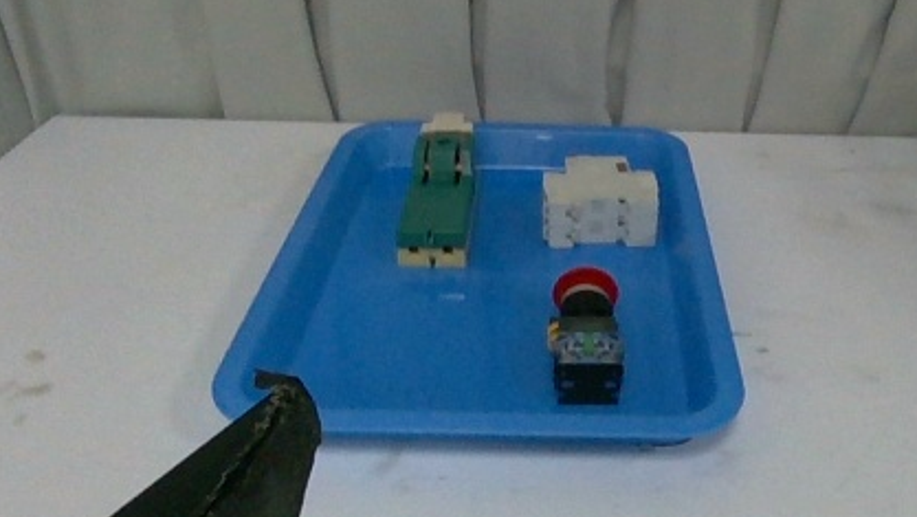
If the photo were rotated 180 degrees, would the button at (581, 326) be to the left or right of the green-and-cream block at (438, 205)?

Left.

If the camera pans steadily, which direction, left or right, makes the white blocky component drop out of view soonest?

Left.

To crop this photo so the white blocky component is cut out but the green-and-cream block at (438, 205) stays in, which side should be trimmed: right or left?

Right.

